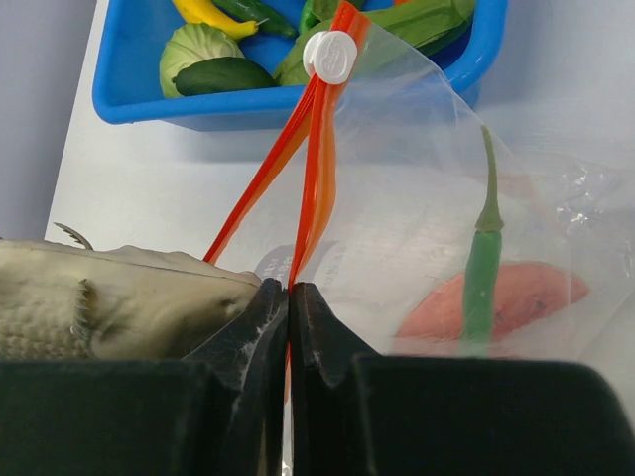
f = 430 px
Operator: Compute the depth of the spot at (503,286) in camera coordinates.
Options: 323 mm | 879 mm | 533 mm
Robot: 323 mm
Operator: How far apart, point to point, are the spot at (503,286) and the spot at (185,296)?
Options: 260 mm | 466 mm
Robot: 260 mm
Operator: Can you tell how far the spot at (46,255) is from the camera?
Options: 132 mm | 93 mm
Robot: 132 mm
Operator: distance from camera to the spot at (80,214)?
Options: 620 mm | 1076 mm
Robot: 620 mm
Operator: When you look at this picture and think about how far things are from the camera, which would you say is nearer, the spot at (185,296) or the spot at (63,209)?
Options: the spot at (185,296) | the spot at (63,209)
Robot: the spot at (185,296)
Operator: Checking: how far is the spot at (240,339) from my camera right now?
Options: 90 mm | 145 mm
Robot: 90 mm
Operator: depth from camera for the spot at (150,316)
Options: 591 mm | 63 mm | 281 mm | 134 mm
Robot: 134 mm
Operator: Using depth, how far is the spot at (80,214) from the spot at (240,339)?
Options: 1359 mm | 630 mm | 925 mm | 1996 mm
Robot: 630 mm
